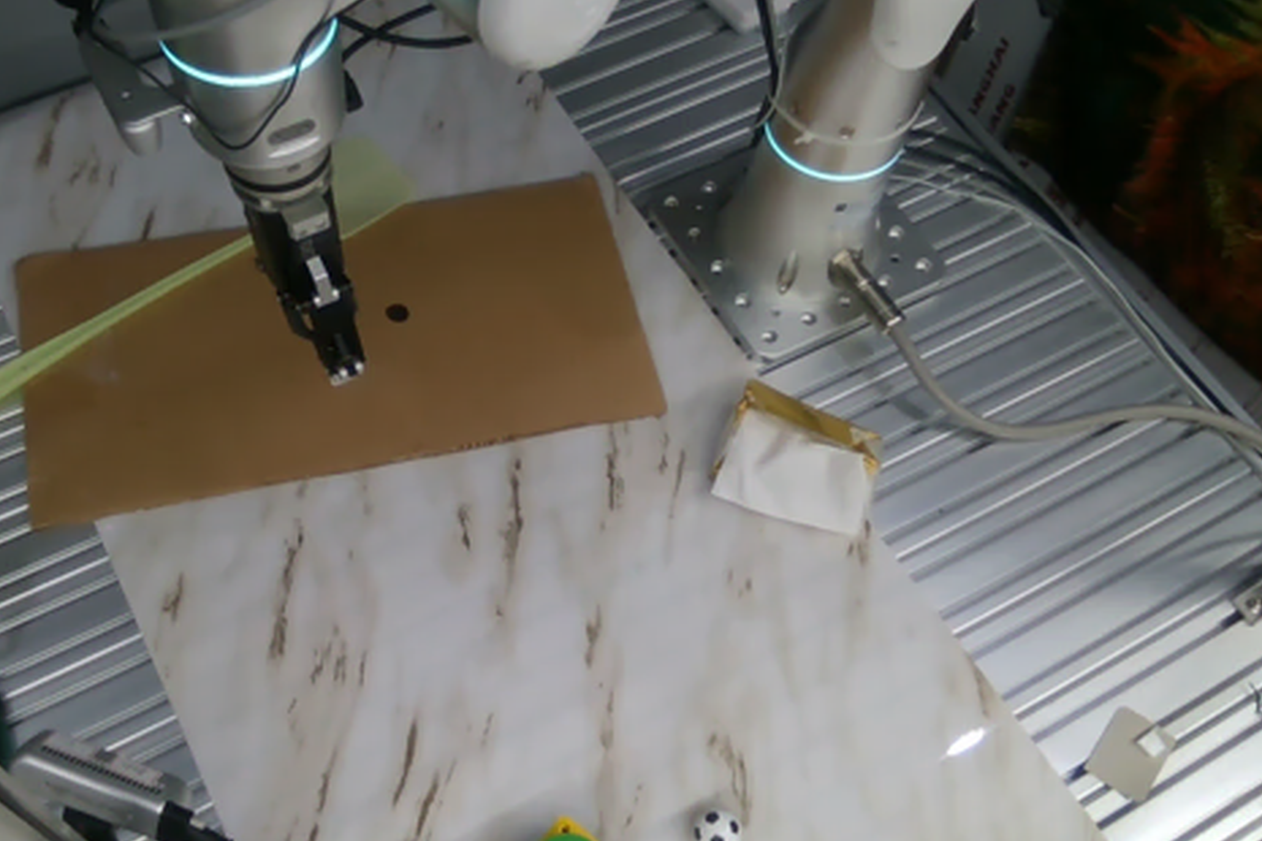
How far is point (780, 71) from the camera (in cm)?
105.0
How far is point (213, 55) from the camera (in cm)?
66.9
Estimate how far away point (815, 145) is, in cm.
106.0
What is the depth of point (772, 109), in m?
1.080
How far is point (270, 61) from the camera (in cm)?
67.7
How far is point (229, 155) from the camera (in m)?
0.743
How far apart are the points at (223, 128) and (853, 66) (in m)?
0.517
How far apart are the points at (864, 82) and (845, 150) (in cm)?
7.7
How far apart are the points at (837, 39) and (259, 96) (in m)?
0.494
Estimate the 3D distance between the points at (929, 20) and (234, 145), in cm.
53.4
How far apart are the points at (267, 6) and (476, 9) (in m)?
0.109
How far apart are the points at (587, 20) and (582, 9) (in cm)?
1.1
